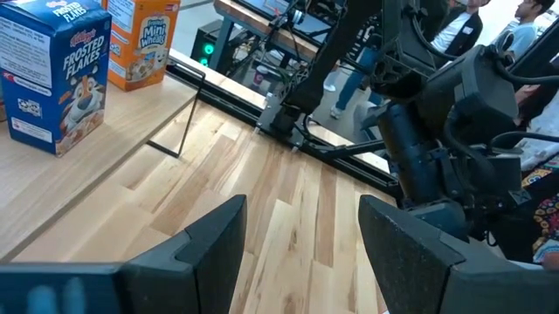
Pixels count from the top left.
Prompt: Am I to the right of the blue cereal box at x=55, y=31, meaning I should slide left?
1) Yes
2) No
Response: 1

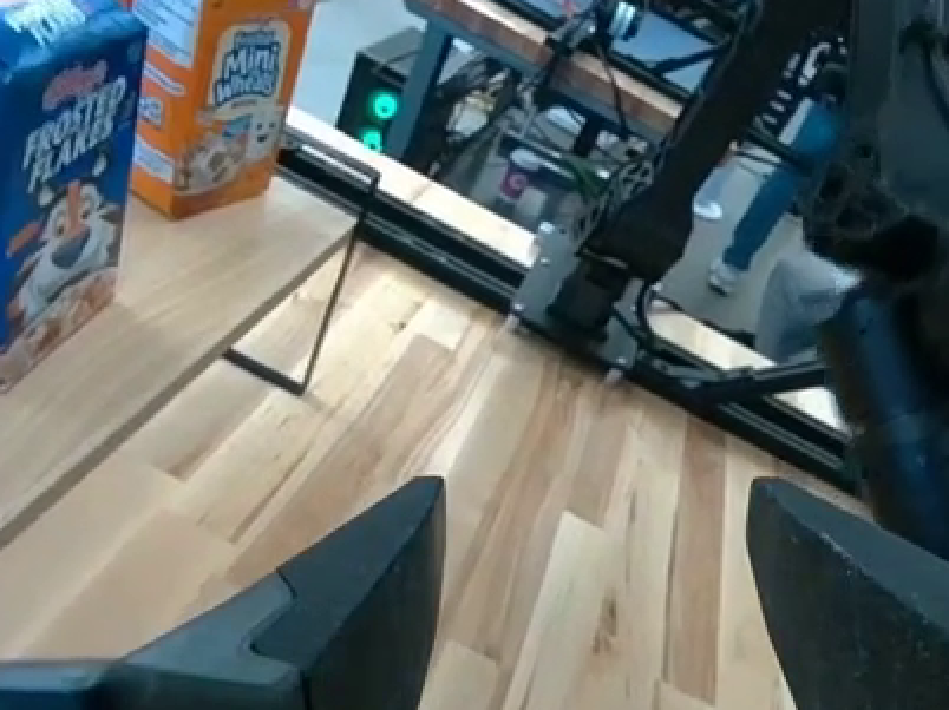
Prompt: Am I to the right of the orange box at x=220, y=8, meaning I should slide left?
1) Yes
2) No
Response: 1

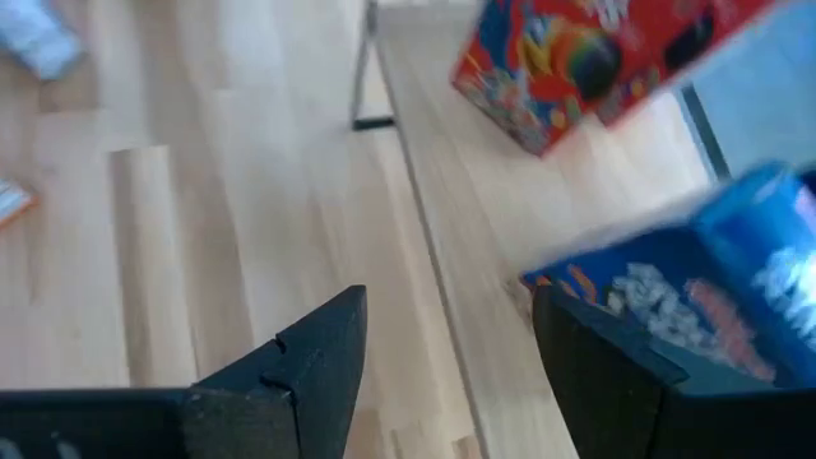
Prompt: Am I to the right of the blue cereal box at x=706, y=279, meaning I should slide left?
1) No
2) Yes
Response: 1

